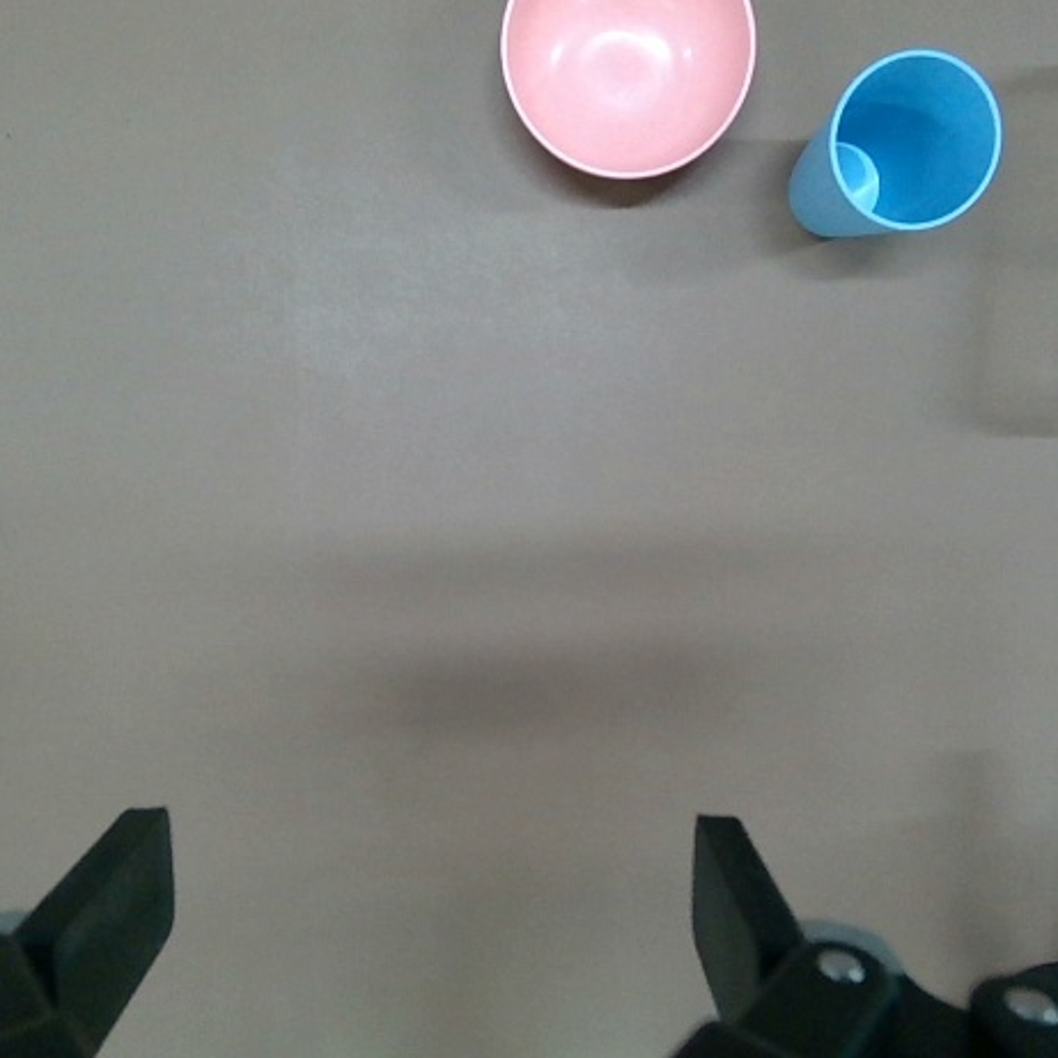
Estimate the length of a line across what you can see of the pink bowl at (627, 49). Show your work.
Actual size ≈ 13.3 cm
Opposite edges: (503, 67), (751, 67)
Size in pixels = 751 - 503 = 248 px
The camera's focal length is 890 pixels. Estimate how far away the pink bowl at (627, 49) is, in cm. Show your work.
Depth = focal length * actual size / size in pixels = 890 * 13.3 / 248 = 47.7 cm
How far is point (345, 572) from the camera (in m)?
0.557
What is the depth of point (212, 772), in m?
0.575
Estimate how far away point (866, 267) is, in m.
0.535
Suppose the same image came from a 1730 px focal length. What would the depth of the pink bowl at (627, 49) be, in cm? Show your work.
Depth = focal length * actual size / size in pixels = 1730 * 13.3 / 248 = 92.8 cm
